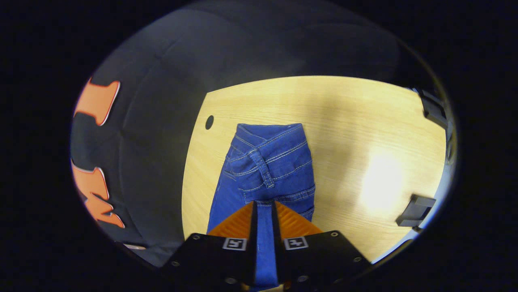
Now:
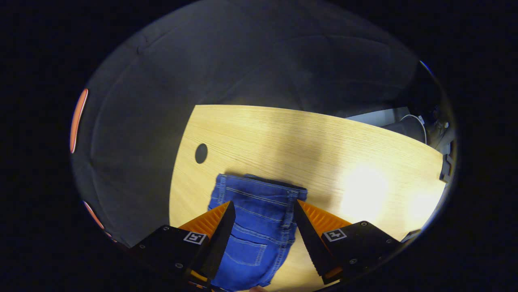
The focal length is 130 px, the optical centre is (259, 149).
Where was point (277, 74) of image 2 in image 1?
[271, 62]
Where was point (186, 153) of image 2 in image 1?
[199, 126]
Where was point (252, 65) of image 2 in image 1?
[248, 57]
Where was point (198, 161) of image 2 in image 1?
[207, 128]
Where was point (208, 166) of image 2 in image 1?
[218, 130]
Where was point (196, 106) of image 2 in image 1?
[207, 93]
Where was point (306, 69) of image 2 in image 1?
[296, 56]
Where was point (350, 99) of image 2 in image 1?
hidden
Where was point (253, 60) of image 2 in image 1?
[249, 53]
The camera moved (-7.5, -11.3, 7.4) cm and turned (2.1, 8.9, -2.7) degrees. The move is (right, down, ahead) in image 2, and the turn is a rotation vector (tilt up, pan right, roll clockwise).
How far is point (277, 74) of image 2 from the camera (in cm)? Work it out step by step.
Match in image 1: (271, 62)
Lens distortion: too large to triangulate
Depth by eye ≈ 47.8 cm
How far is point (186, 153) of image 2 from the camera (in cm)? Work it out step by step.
Match in image 1: (199, 126)
Lens distortion: too large to triangulate
Depth by eye ≈ 39.0 cm
